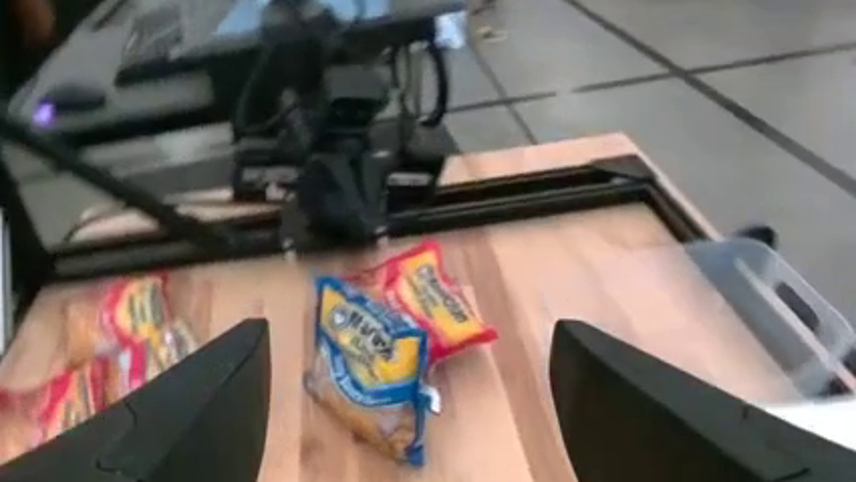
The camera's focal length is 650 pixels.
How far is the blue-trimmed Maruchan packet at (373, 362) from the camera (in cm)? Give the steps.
True size ≈ 10.1 cm
Edge pixels: (342, 420), (402, 312)
Size in pixels = √((402 − 342)² + (420 − 312)²) = 124 px
Depth = focal length × true size / size in pixels = 650 × 10.1 / 124 = 52.9 cm
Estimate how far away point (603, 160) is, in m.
0.853
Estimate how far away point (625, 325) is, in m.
0.607
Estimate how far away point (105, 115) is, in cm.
126.2
